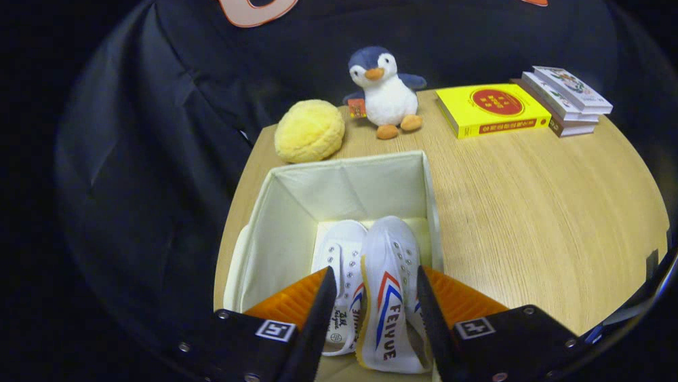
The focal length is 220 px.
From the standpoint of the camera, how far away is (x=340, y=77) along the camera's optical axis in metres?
0.64

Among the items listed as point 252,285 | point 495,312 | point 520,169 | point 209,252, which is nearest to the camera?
point 495,312

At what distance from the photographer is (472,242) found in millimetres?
279

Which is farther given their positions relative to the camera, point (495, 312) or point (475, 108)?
point (475, 108)

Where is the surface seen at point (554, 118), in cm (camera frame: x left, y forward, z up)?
(-49.3, 30.4, 19.3)

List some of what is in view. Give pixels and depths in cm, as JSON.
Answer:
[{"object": "yellow plush ball", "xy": [309, 131], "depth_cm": 42.2}, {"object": "wooden table", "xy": [544, 213], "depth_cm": 24.9}, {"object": "yellow book", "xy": [493, 108], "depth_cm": 38.4}, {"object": "plush penguin", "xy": [383, 93], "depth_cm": 40.7}, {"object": "open cream storage box", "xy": [285, 199], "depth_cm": 29.3}]

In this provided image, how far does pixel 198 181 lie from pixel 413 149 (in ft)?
2.63

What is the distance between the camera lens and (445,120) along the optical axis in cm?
45.8

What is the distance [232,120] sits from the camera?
2.632ft

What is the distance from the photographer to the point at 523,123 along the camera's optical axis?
351mm

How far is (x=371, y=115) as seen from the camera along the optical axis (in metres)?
0.45

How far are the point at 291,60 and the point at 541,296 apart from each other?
0.90 metres

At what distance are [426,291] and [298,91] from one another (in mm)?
784

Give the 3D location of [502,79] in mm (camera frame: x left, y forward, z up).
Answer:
(-528, 499, 428)

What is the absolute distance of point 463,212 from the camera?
1.027 ft

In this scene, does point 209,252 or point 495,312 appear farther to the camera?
point 209,252

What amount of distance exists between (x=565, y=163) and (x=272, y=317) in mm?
542

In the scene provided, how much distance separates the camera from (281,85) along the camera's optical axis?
694mm
